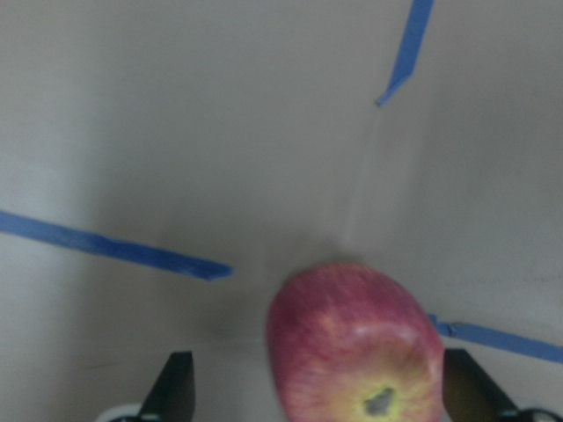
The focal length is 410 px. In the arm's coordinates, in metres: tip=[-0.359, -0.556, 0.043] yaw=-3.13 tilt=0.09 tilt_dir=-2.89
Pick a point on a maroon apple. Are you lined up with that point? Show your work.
Maroon apple: at (356, 349)
Spot straight below the gripper: (315, 358)
Offset right in the image ≈ 0.013 m
Offset up in the image ≈ 0.010 m
Image right, in the arm's axes = (cos(yaw), sin(yaw)) = (cos(-3.13), sin(-3.13)) = (-1.000, -0.012)
Image up, in the arm's axes = (-sin(yaw), cos(yaw)) = (0.012, -1.000)
Move = offset right × image right + offset up × image up = 0.013 × (-1.000, -0.012) + 0.010 × (0.012, -1.000) = (-0.013, -0.010) m
New position = tip + move = (-0.359, -0.556) + (-0.013, -0.010) = (-0.372, -0.566) m
Distance to move = √((-0.013)² + (-0.010)²) = 0.016 m
Lined up (within 0.02 m)? 0.016 < 0.02, so yes
